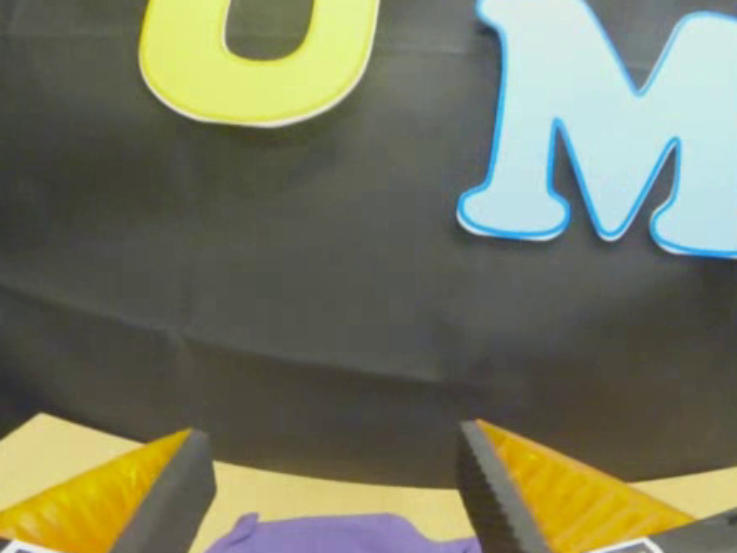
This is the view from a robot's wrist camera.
**Question:** how far away is pixel [224, 308] from the camera in this shot
Options: 30.8 cm | 128.8 cm | 15.1 cm | 63.0 cm
**Answer:** 63.0 cm

**Question:** How far is pixel [284, 105] located from pixel [573, 107]?
Options: 34.1 cm | 73.2 cm | 15.8 cm
**Answer:** 34.1 cm

**Question:** What's the camera's distance to pixel [422, 27]?
Options: 56.3 cm | 26.7 cm
**Answer:** 56.3 cm

**Question:** What distance separates pixel [278, 78] from the camera?
Options: 33.2 cm | 10.6 cm | 58.8 cm | 18.7 cm
**Answer:** 58.8 cm

**Question:** Can you tell how far pixel [284, 105] is from the camera?
Options: 87.3 cm | 59.1 cm
**Answer:** 59.1 cm

**Question:** What's the camera's distance to pixel [689, 269]?
Options: 56.9 cm | 13.8 cm | 6.8 cm | 28.1 cm
**Answer:** 56.9 cm

**Question:** What's the range from the camera to pixel [711, 2]?
Options: 72.4 cm | 23.9 cm | 50.0 cm | 34.5 cm
**Answer:** 50.0 cm

